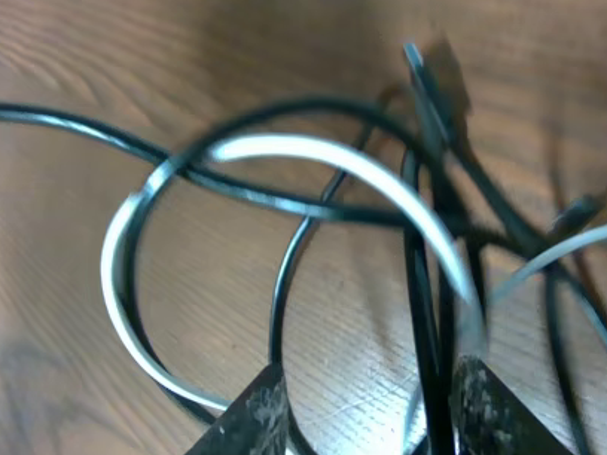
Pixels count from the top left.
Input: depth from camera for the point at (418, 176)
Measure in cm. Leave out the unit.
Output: 20.8
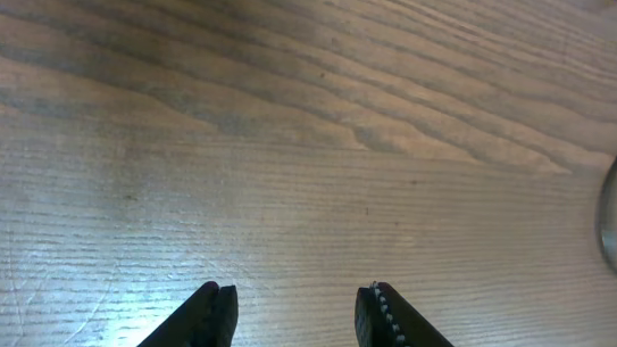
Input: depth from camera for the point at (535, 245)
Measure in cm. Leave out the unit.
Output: 29.8
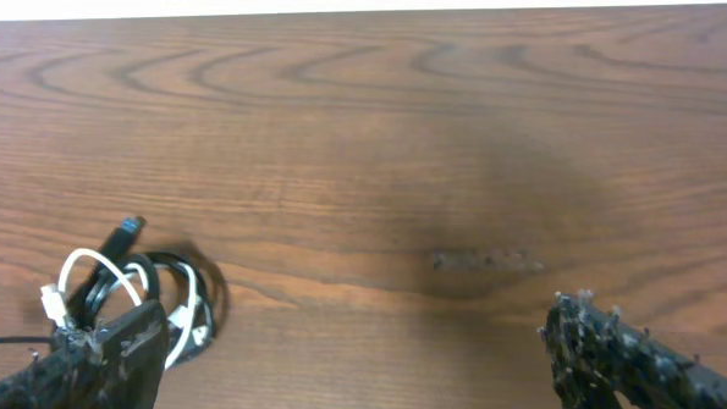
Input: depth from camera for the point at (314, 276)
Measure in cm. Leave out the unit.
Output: 30.4
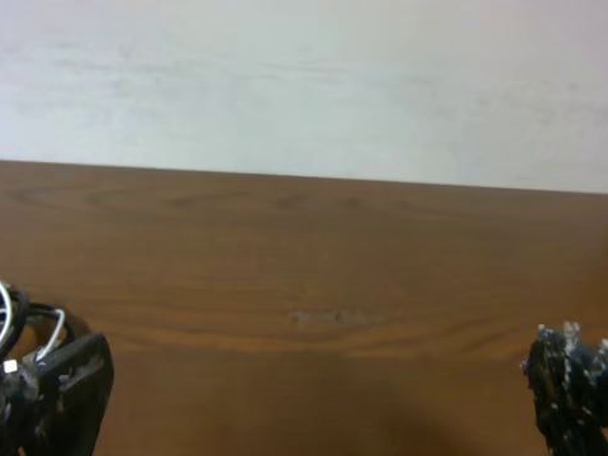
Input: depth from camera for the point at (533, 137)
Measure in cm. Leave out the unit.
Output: 60.5
